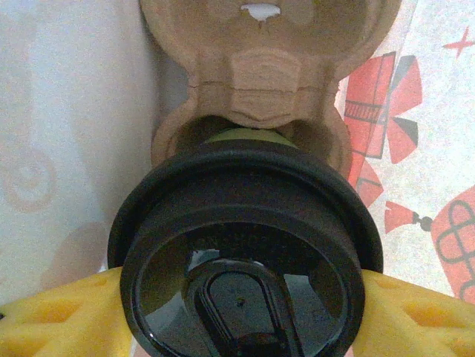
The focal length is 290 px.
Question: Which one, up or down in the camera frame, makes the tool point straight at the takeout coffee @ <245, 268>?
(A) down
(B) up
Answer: B

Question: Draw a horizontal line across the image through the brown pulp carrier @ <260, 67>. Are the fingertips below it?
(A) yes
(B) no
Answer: A

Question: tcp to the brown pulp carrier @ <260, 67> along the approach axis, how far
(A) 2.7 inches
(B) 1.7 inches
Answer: A

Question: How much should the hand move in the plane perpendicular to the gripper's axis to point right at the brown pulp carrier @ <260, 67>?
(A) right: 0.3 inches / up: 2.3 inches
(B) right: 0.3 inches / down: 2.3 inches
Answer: A

